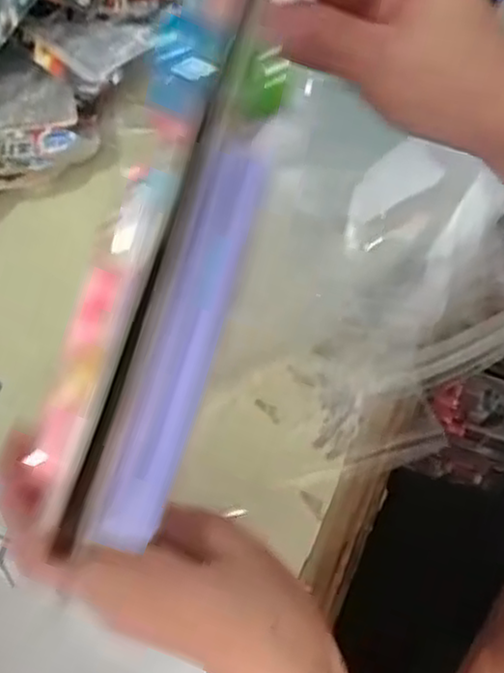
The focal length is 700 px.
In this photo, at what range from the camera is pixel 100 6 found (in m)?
0.574

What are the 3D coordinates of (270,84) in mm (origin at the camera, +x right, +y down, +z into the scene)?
(5, -66, 196)

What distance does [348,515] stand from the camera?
42.1 cm

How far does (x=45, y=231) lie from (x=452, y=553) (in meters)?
0.519

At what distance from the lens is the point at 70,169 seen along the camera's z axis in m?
0.547

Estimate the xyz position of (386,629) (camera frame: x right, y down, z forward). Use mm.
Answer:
(143, 313, 734)

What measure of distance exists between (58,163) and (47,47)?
0.310 ft

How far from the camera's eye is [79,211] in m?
0.557

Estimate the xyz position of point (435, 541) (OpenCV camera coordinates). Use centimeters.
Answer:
(19.3, 21.8, 73.8)

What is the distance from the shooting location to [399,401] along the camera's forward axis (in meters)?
0.453

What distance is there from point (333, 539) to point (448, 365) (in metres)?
0.129

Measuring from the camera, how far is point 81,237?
0.561 meters

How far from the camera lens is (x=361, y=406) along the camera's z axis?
18.57 inches

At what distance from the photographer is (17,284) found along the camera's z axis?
53.3cm

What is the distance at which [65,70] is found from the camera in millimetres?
551
